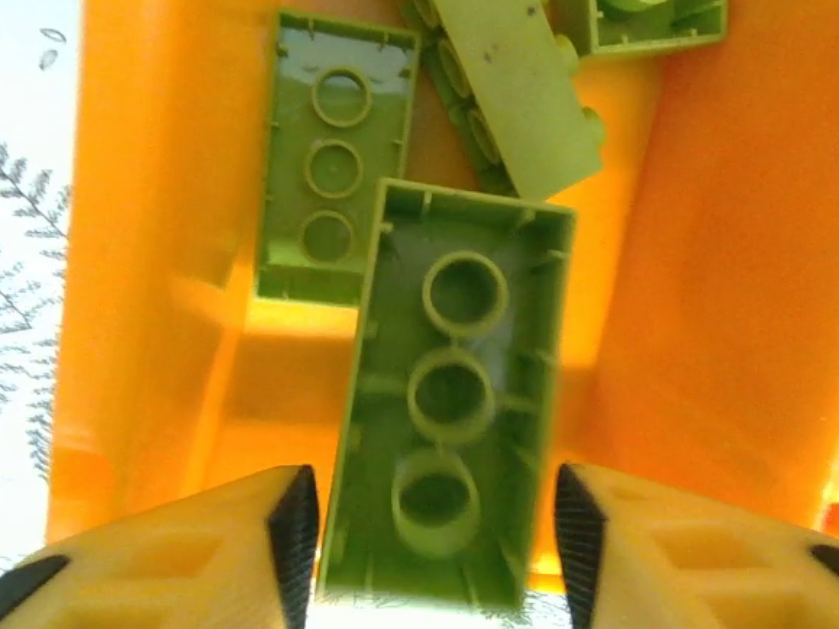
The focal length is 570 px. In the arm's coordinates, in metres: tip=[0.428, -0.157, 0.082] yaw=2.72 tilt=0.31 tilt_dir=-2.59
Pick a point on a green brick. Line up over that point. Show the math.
Green brick: at (451, 387)
Going straight down, the gripper lands at: (425, 461)
Gap right in the picture ~ 0.007 m
Gap up in the picture ~ 0.011 m
Picture right, in the arm's axes = (cos(yaw), sin(yaw)) = (cos(2.72), sin(2.72)) = (-0.912, 0.409)
Picture up, in the arm's axes = (-sin(yaw), cos(yaw)) = (-0.409, -0.912)
Move = gap right * picture right + gap up * picture up = 0.007 * (-0.912, 0.409) + 0.011 * (-0.409, -0.912) = (-0.011, -0.007) m
New position = tip + move = (0.428, -0.157) + (-0.011, -0.007) = (0.417, -0.164) m
Length of the move = sqrt((-0.011)**2 + (-0.007)**2) = 0.013 m
Already lined up (within 0.02 m)? 0.013 < 0.02, so yes
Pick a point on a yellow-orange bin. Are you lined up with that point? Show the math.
Yellow-orange bin: at (739, 299)
Going straight down, the gripper lands at: (425, 461)
Gap right in the picture ~ 0.065 m
Gap up in the picture ~ 0.026 m
Picture right, in the arm's axes = (cos(yaw), sin(yaw)) = (cos(2.72), sin(2.72)) = (-0.912, 0.409)
Picture up, in the arm's axes = (-sin(yaw), cos(yaw)) = (-0.409, -0.912)
Move = gap right * picture right + gap up * picture up = 0.065 * (-0.912, 0.409) + 0.026 * (-0.409, -0.912) = (-0.070, 0.003) m
New position = tip + move = (0.428, -0.157) + (-0.070, 0.003) = (0.358, -0.154) m
Length of the move = sqrt((-0.070)**2 + 0.003**2) = 0.070 m
Lined up (within 0.02 m)? 0.070 >= 0.02, so no
